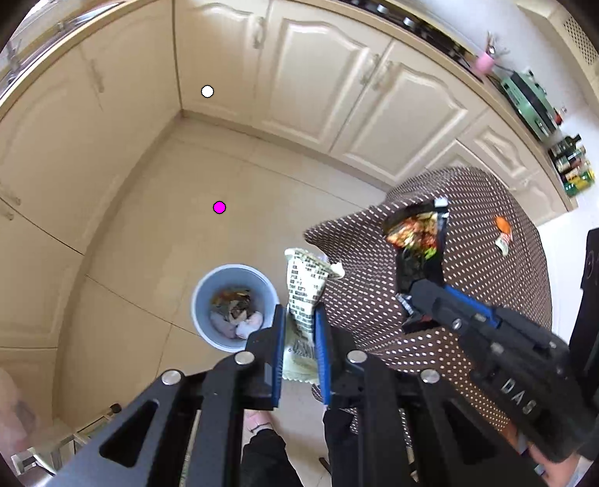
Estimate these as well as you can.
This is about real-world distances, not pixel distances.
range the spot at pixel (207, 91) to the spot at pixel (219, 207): 56.9 centimeters.
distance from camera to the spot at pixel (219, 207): 97.5 centimeters.
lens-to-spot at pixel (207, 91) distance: 88.4 centimeters.
